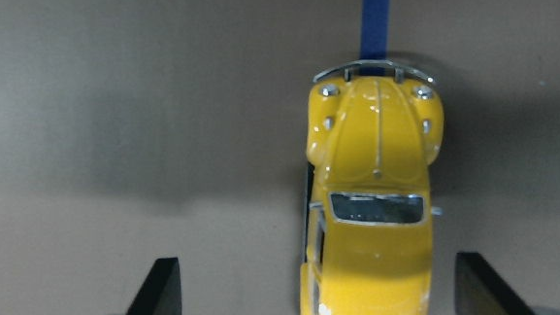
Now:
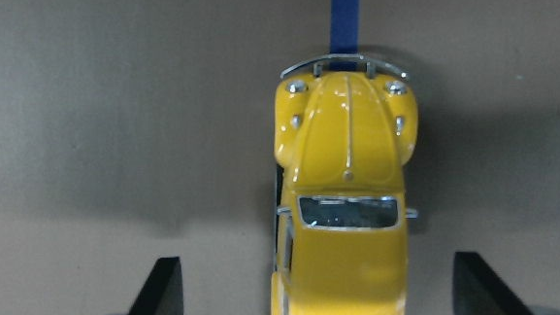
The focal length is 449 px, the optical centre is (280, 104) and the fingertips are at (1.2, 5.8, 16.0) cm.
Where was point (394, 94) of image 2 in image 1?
[421, 99]
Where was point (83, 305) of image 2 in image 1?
[123, 288]
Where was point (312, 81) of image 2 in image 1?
[344, 85]
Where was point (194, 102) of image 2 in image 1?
[230, 101]
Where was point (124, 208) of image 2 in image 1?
[160, 193]
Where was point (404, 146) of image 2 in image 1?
[430, 147]
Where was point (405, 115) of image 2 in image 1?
[431, 118]
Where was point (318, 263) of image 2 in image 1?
[349, 254]
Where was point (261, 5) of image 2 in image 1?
[295, 13]
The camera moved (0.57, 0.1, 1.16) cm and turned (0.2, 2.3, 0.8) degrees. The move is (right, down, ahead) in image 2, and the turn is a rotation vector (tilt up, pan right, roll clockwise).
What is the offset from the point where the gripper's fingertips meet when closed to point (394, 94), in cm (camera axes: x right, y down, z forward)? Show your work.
Same point in image 1: (421, 99)
Lens distortion: small
Without the rotation = (421, 99) rotated by (-0.2, -2.3, -0.8) degrees = (401, 99)
Parallax in x = 401 − 394 = 7 px, too small to triangulate
Depth ≈ 14.5 cm
Right of the camera = (x − centre x) × depth ÷ focal length = (394 − 280) × 14.5 ÷ 449 = 3.7 cm
Down from the camera = (y − centre y) × depth ÷ focal length = (94 − 104) × 14.5 ÷ 449 = -0.3 cm
Offset = (right, down, depth) − fingertips = (3.7, -0.3, 14.5) − (1.2, 5.8, 16.0) = (2.5, -6.1, -1.5) cm
Would closing now pinch that exact spot? no
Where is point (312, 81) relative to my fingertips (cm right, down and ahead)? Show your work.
Same point in image 1: (344, 85)
Lens distortion: small
Without the rotation = (344, 85) rotated by (-0.2, -2.3, -0.8) degrees = (325, 86)
Parallax in x = 325 − 312 = 13 px
Pixels from centre = 325 − 280 = 45 px
Depth = (focal length × move right − pixels from centre × move ahead) ÷ parallax = (449 × 0.57 − 45 × 1.16) ÷ 13 = (255.93 − 52.2) ÷ 13 = 203.73 ÷ 13 = 15.7 cm
Right of the camera = (x − centre x) × depth ÷ focal length = (312 − 280) × 15.7 ÷ 449 = 1.1 cm
Down from the camera = (y − centre y) × depth ÷ focal length = (81 − 104) × 15.7 ÷ 449 = -0.8 cm
Offset = (right, down, depth) − fingertips = (1.1, -0.8, 15.7) − (1.2, 5.8, 16.0) = (-0.1, -6.6, -0.3) cm
Would closing now pinch that exact spot? no
